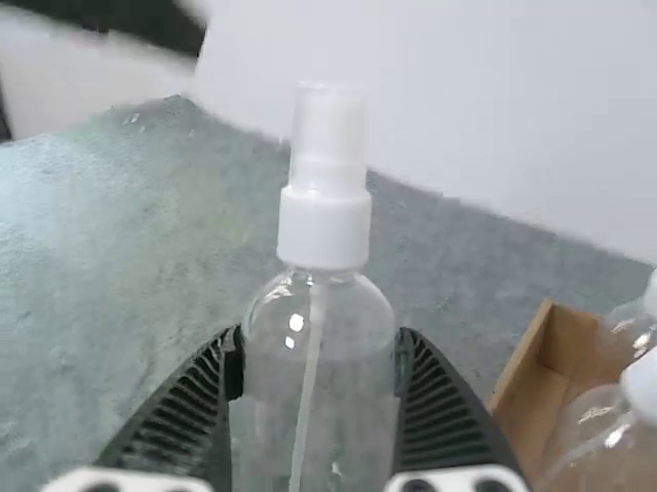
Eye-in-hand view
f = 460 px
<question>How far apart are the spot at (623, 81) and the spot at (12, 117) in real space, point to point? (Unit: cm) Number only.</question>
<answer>118.2</answer>
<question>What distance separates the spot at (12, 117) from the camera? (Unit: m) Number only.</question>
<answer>1.043</answer>
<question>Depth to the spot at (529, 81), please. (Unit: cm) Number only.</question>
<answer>43.4</answer>
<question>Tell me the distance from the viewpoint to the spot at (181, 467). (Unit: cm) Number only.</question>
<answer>8.0</answer>
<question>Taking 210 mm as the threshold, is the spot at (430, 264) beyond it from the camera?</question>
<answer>Yes.</answer>
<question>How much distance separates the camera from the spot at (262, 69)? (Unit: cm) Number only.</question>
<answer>59.3</answer>
